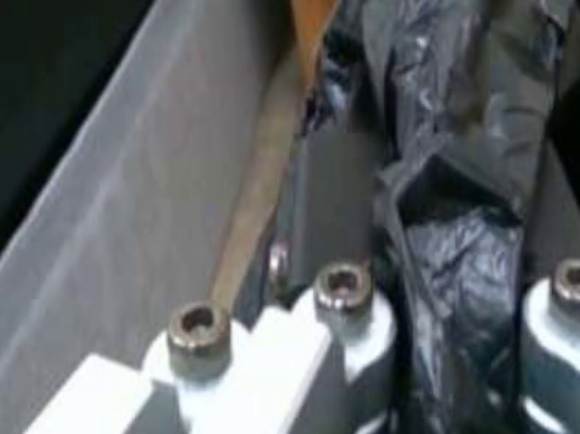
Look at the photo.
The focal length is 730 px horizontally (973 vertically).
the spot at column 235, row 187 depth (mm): 772
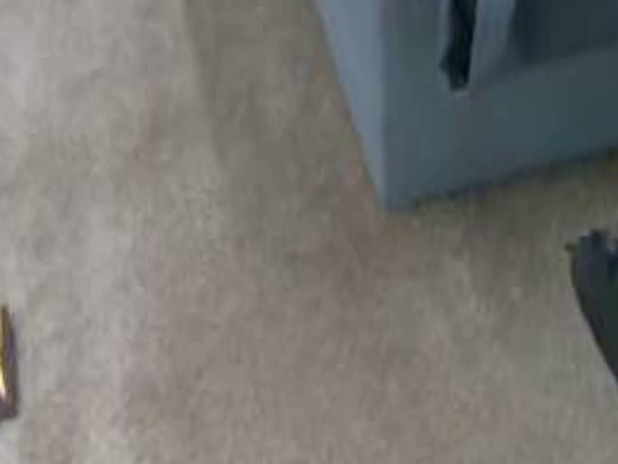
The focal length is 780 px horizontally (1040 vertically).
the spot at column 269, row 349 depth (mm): 542
